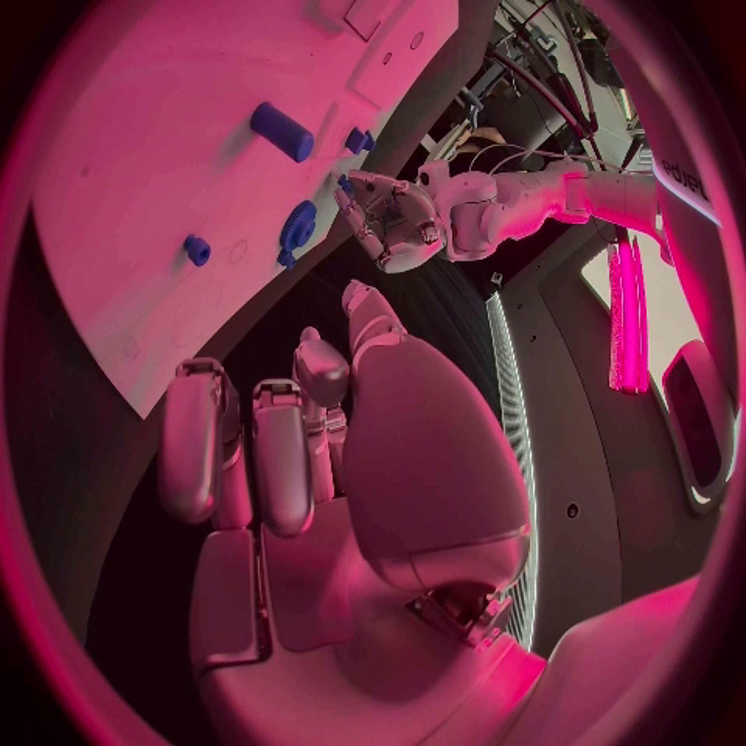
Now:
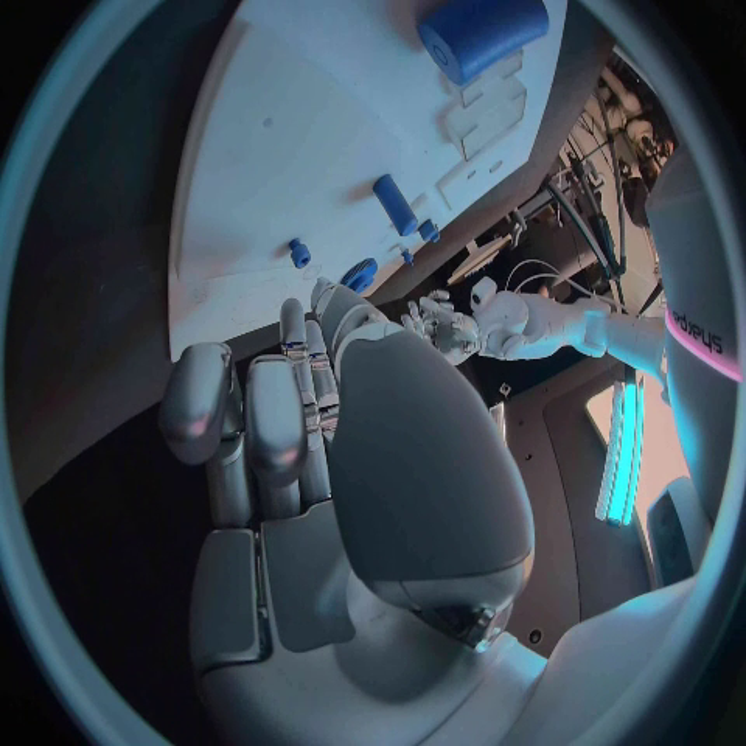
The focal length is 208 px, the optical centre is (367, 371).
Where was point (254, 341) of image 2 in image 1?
[215, 347]
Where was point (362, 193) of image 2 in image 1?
[244, 140]
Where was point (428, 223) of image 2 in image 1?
[354, 133]
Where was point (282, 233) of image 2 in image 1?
[172, 242]
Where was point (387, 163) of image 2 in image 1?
[259, 92]
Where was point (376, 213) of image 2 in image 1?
[282, 152]
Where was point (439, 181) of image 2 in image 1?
[348, 80]
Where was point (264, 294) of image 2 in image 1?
[197, 303]
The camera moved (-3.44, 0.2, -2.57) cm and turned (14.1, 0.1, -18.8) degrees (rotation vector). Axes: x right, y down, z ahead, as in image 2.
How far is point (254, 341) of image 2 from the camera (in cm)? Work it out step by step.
In image 1: (215, 347)
Lens distortion: too large to triangulate
Depth by eye ≈ 26.9 cm
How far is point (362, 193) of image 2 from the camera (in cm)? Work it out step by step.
In image 1: (244, 140)
Lens distortion: too large to triangulate
Depth by eye ≈ 14.4 cm
